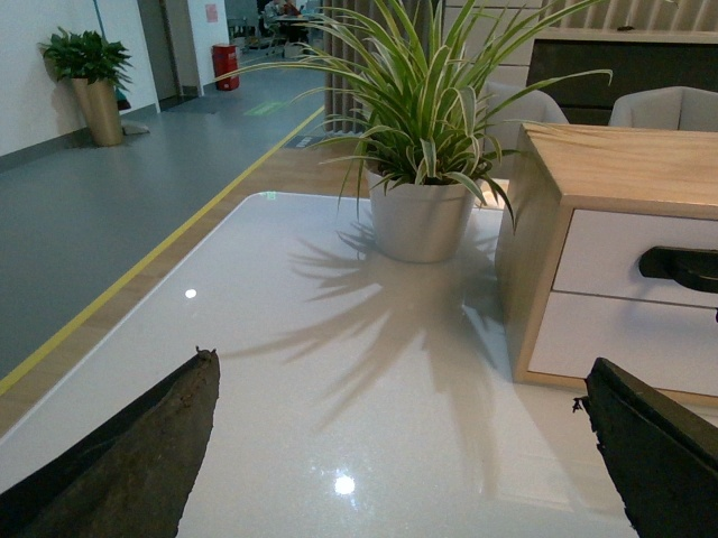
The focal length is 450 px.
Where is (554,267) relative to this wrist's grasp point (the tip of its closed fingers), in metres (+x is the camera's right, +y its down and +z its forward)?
(0.160, -0.028, 0.282)

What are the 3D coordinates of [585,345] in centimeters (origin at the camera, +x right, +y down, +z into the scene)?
(21.4, 6.7, 42.1)

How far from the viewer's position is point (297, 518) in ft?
1.132

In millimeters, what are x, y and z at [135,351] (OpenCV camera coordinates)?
(-255, 87, 508)

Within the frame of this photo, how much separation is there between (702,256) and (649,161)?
4.72 inches

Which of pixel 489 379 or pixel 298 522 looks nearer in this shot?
pixel 298 522

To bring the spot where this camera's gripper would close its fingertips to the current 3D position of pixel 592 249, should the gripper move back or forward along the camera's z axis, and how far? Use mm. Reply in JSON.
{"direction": "forward", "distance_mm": 266}

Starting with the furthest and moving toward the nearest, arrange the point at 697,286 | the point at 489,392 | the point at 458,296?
the point at 458,296, the point at 489,392, the point at 697,286

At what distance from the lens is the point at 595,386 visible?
0.317ft

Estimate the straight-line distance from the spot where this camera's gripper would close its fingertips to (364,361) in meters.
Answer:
0.403

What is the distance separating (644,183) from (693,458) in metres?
0.372

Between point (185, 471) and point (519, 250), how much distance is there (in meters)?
0.467

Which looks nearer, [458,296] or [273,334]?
[273,334]

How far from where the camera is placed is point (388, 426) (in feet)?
1.386

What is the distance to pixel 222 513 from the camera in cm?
34.8

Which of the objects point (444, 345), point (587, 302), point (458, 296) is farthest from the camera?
point (458, 296)

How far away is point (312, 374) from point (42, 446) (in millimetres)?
254

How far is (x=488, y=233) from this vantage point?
0.767 m

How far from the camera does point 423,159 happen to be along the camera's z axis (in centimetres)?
53.8

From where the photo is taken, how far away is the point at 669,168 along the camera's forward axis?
0.410 m

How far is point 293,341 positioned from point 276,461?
0.534 ft

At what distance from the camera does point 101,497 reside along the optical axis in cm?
6.2

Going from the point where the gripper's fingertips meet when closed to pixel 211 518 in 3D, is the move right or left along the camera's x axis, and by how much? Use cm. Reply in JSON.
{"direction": "left", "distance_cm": 12.3}

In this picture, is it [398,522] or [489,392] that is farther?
[489,392]

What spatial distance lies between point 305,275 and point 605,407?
0.575 m

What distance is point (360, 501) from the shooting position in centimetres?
35.8

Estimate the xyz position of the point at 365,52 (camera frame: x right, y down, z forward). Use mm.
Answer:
(9, -290, 579)
